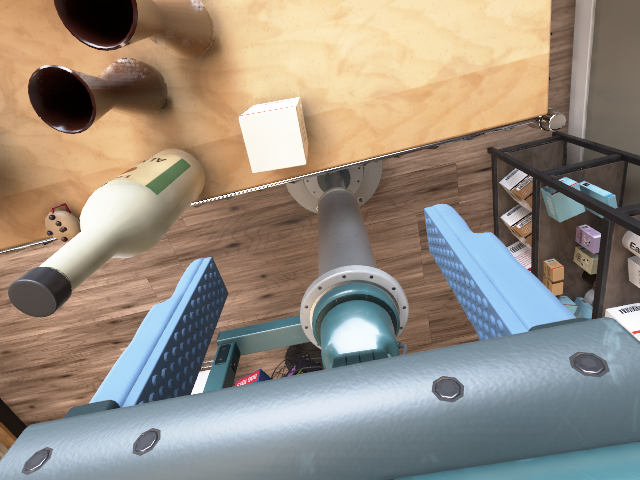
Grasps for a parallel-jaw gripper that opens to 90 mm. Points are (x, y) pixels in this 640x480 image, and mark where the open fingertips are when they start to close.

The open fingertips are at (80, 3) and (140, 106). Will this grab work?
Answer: No

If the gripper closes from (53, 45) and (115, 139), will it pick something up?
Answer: Yes

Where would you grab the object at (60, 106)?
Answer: [[67, 48], [104, 139]]

